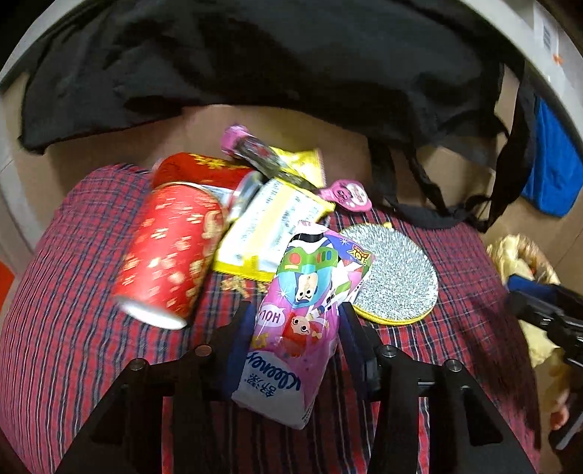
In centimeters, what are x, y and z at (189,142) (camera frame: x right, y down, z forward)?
(-11.7, -11.0, 23.0)

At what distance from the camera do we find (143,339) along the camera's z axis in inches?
4.78

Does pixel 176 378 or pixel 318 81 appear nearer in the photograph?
pixel 176 378

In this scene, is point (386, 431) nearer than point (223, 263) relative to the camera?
Yes

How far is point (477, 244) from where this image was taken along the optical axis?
249 millimetres

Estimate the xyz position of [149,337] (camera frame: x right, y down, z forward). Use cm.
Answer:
(-9.7, 6.7, 12.4)

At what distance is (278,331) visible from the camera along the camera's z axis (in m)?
0.101

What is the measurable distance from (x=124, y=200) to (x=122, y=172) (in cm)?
4.5

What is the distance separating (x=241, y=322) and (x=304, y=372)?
37 millimetres

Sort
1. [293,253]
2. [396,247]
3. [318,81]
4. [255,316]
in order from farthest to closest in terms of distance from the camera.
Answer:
[396,247], [318,81], [293,253], [255,316]

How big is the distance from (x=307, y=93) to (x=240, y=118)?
3.05 inches

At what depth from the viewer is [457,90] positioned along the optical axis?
0.148 meters

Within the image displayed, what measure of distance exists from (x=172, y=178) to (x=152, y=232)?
83 millimetres

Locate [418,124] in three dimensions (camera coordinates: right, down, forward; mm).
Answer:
(118, -106, 172)

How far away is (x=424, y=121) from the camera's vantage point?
172 mm

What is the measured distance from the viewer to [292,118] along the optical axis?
216 mm

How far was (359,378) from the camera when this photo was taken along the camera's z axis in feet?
0.225

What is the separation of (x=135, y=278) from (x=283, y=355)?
0.087m

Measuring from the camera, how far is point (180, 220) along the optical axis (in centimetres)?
12.8

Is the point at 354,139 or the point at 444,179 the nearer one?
the point at 354,139

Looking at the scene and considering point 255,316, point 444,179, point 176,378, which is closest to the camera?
point 176,378

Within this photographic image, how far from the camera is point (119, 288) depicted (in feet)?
0.326

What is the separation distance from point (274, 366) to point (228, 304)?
7.4 cm
